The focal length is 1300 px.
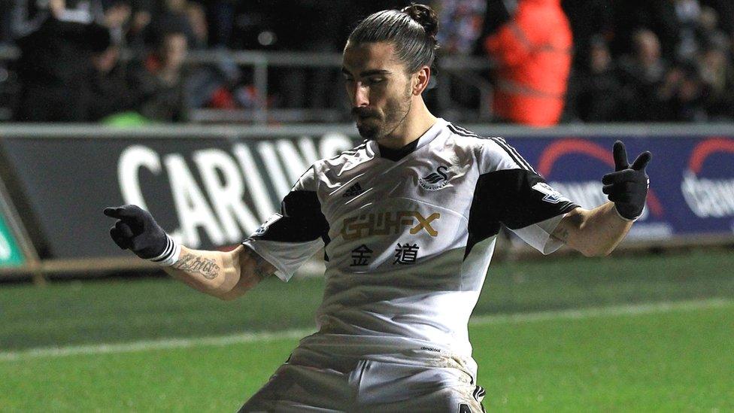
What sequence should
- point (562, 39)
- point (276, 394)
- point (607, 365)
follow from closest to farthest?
point (276, 394) < point (607, 365) < point (562, 39)

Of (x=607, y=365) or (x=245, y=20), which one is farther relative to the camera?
(x=245, y=20)

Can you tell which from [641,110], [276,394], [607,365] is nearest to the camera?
[276,394]

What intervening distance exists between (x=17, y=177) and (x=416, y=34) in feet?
26.1

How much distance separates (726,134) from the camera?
1603 cm

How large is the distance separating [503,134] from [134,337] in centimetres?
610

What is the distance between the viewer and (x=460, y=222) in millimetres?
4621

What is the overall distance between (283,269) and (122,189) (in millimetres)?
7456

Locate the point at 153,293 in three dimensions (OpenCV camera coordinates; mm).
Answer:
(-1951, 789, 11875)

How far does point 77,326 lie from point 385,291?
5.96m

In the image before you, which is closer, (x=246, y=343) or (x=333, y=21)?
(x=246, y=343)

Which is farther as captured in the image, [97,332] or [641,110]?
[641,110]

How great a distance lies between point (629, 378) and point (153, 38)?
28.4ft

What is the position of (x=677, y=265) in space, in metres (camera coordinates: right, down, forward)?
(3.46, 0.65, 14.49)

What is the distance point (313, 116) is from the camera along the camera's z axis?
16422 millimetres

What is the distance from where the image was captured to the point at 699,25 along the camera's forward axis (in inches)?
791

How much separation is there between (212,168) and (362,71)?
8321 millimetres

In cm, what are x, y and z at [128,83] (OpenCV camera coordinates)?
(-267, -138, 1462)

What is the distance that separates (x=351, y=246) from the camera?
4707 mm

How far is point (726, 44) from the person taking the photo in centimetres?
2038

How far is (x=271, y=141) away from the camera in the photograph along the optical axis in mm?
13234

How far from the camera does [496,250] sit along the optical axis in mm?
14305

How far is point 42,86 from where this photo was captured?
537 inches
